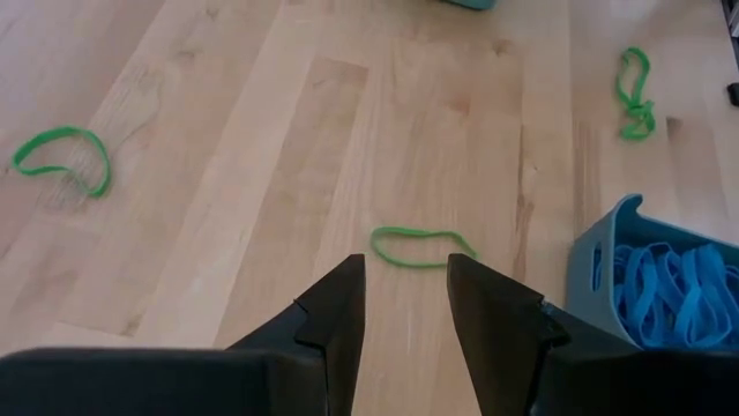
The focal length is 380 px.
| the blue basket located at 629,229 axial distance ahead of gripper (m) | 0.146 |
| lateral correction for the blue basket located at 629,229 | right |
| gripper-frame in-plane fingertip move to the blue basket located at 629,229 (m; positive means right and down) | 0.171, 0.045 |
